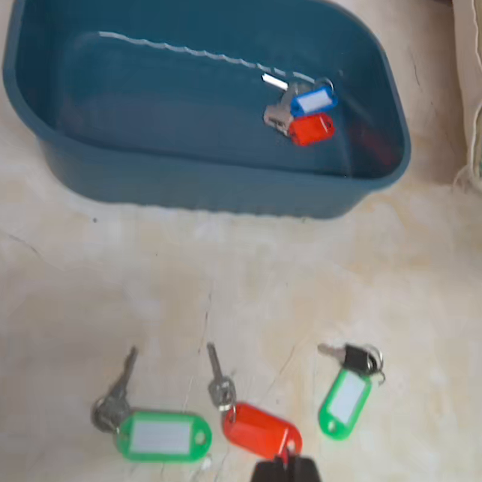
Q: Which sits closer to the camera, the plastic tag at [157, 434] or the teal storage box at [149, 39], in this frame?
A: I'd say the plastic tag.
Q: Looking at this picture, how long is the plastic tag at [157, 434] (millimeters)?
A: 49 millimetres, roughly.
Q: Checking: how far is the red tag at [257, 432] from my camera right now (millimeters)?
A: Close to 231 millimetres.
